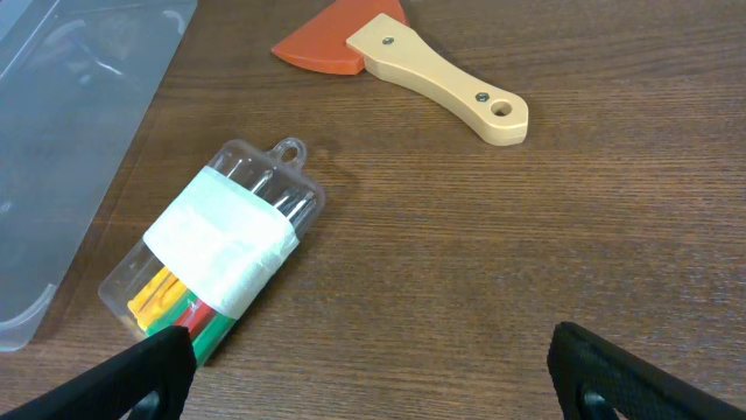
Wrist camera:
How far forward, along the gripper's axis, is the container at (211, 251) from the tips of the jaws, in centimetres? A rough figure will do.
8
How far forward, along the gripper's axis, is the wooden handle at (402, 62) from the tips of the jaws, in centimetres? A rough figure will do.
17
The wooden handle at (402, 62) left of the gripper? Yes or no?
No.
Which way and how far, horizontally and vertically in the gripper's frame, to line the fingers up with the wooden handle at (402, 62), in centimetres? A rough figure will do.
right 2, up 5
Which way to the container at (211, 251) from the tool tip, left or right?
left
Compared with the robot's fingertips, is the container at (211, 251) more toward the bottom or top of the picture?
Top.
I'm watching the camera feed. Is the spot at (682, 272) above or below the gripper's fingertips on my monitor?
Above.
